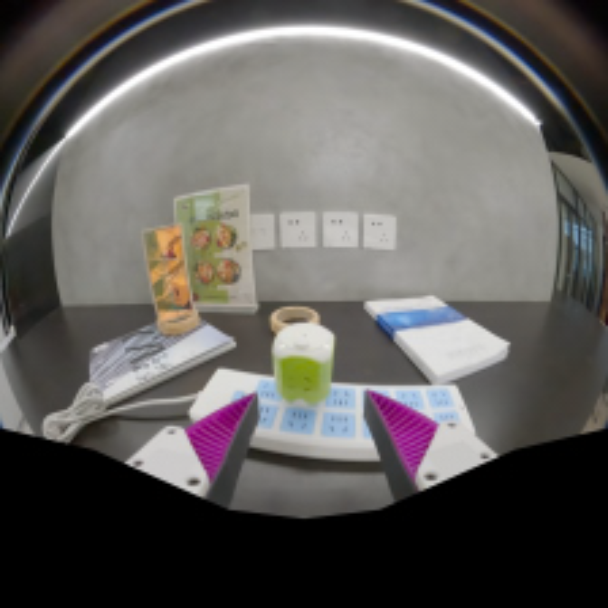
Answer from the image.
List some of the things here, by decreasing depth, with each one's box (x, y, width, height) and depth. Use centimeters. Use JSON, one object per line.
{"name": "white wall socket", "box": [280, 212, 38, 35], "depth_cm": 56.7}
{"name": "white wall socket", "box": [250, 214, 27, 36], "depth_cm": 56.5}
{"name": "white wall socket", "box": [323, 212, 35, 35], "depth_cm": 56.3}
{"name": "white wall socket", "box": [364, 214, 32, 36], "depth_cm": 56.0}
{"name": "wooden ring", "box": [269, 307, 51, 27], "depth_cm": 51.7}
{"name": "orange card stand", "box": [144, 225, 57, 109], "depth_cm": 40.4}
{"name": "white blue book", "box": [364, 296, 146, 87], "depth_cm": 37.7}
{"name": "white blue book", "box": [90, 320, 146, 84], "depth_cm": 35.4}
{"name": "white power strip", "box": [190, 369, 285, 92], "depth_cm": 21.4}
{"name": "green white plug adapter", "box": [271, 323, 63, 81], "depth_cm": 21.0}

